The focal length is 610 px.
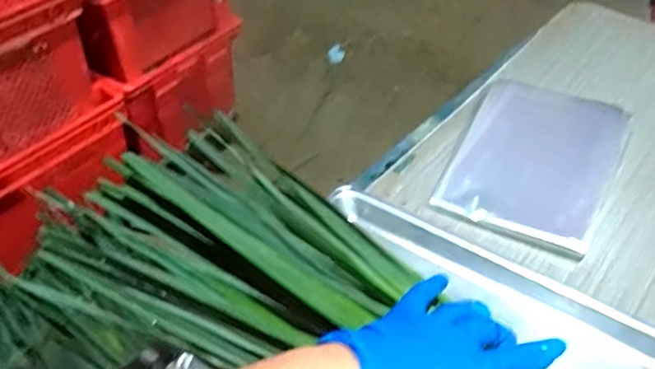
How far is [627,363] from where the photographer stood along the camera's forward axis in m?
0.47

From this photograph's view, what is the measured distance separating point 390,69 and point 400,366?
6.852 ft

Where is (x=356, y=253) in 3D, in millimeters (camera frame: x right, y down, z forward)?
(25, 59, 516)

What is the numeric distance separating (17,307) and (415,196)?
67.3cm

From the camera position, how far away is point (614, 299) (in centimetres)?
66.3

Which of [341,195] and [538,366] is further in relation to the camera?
[341,195]

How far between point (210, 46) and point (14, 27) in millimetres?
590

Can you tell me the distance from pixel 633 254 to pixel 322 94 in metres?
1.63

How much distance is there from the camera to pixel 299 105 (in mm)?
2172

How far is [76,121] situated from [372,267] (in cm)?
107.0

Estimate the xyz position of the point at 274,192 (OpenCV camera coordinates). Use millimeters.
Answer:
(-49, 7, 554)

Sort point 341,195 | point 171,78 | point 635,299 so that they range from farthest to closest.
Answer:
point 171,78 > point 635,299 > point 341,195

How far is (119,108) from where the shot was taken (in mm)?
1445

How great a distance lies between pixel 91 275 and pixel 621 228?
0.60 m

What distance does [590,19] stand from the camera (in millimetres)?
1087

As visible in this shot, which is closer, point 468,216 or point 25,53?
point 468,216

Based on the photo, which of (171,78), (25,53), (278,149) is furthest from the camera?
(278,149)

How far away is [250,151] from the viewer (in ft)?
2.08

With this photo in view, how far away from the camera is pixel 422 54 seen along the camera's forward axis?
247.5 cm

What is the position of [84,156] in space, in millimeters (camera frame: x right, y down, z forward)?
(-568, -66, 1413)

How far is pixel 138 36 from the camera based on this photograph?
1480 mm

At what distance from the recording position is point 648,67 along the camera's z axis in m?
0.98

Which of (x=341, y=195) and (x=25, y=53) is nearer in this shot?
(x=341, y=195)
